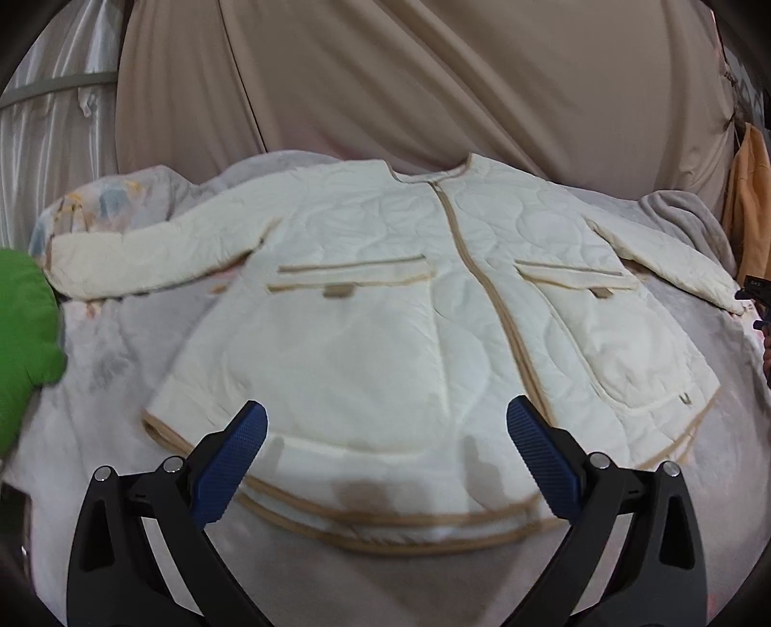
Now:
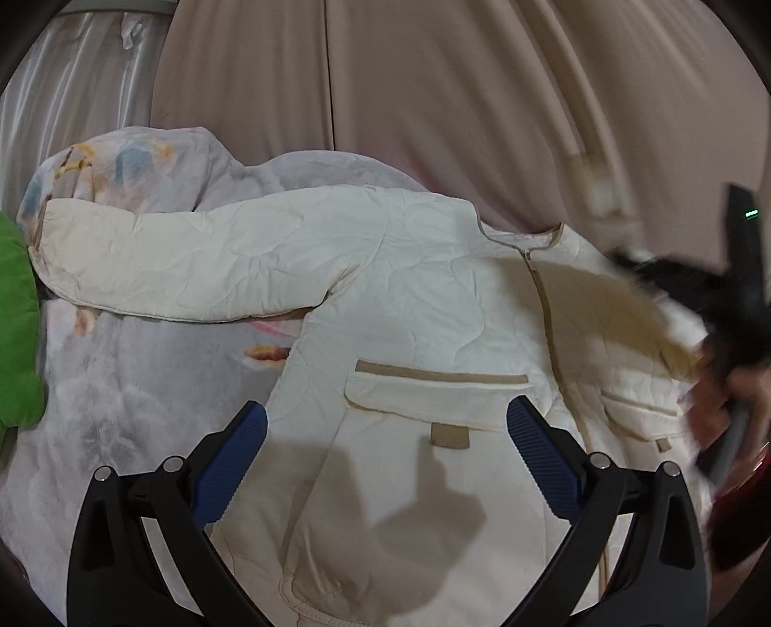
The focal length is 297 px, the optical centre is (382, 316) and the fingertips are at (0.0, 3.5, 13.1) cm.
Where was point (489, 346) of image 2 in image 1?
[387, 242]
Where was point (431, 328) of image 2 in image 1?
[338, 240]
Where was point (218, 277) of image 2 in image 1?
[187, 255]
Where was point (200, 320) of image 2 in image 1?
[176, 283]
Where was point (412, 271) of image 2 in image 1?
[325, 212]
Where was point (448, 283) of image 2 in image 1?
[355, 213]
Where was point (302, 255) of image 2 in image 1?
[242, 223]
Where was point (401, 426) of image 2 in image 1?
[304, 292]
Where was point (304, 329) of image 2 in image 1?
[245, 264]
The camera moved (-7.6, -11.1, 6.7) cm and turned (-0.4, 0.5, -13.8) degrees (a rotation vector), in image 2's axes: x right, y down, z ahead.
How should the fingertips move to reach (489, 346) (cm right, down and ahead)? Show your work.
Match in image 1: (387, 242)
Lens distortion: small
With the camera's turn undone = (387, 242) rotated by (0.4, -0.5, 13.8) degrees = (402, 243)
Disparity in y = 243 - 346 = -103 px
Pixels from centre = 243 - 316 = -73 px
Depth = (focal length · move down - pixels from centre · move ahead) / disparity = (297 · (-11.1) - (-73) · 6.7) / (-103) = (-3296.7 - (-489.1)) / (-103) = -2807.6 / (-103) = 27.3 cm
Right of the camera ≈ 10.3 cm
Down from the camera ≈ 2.9 cm
From the fingertips = (right, down, depth) - fingertips = (10.3, 2.9, 27.3) - (0.0, 3.5, 13.1) = (10.3, -0.6, 14.2) cm
Would the fingertips close on that exact spot? no
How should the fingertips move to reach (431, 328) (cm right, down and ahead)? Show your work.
Match in image 1: (338, 240)
Lens distortion: small
With the camera's turn undone = (338, 240) rotated by (0.4, -0.5, 13.8) degrees = (355, 229)
Disparity in y = 229 - 328 = -99 px
Pixels from centre = 229 - 316 = -87 px
Depth = (focal length · move down - pixels from centre · move ahead) / disparity = (297 · (-11.1) - (-87) · 6.7) / (-99) = (-3296.7 - (-582.9)) / (-99) = -2713.8 / (-99) = 27.4 cm
Right of the camera = (x - centre x) · depth / focal length = (431 - 382) · 27.4 / 297 = 4.5 cm
Down from the camera = (y - centre y) · depth / focal length = (328 - 316) · 27.4 / 297 = 1.1 cm
From the fingertips = (right, down, depth) - fingertips = (4.5, 1.1, 27.4) - (0.0, 3.5, 13.1) = (4.5, -2.4, 14.3) cm
Would the fingertips close on that exact spot? no
